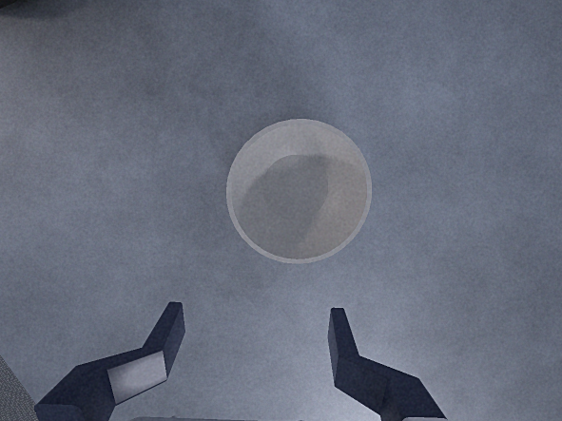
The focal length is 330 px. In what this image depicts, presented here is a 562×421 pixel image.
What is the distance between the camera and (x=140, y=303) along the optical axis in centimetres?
23.5

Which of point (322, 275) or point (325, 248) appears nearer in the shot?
point (325, 248)

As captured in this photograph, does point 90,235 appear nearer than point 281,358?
Yes

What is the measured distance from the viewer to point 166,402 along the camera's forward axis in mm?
253

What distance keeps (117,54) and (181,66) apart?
0.125 feet

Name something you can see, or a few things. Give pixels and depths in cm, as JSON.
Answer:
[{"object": "bowl", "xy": [299, 191], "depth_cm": 22.3}]

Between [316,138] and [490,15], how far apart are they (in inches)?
5.50

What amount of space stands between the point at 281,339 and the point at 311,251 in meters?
0.082

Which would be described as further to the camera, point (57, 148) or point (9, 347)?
point (9, 347)

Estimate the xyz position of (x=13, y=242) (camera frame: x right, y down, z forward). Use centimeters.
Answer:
(-17.5, 2.1, 22.1)

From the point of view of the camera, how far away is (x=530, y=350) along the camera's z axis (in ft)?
0.873

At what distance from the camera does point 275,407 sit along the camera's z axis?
0.260 m

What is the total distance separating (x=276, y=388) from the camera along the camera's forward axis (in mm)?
257

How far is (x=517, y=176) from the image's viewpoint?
0.235m

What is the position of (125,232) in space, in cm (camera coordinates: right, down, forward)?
(-10.4, 1.5, 22.4)

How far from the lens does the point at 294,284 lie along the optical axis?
0.241 meters

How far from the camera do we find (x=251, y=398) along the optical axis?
25.7 cm

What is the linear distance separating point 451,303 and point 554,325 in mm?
90
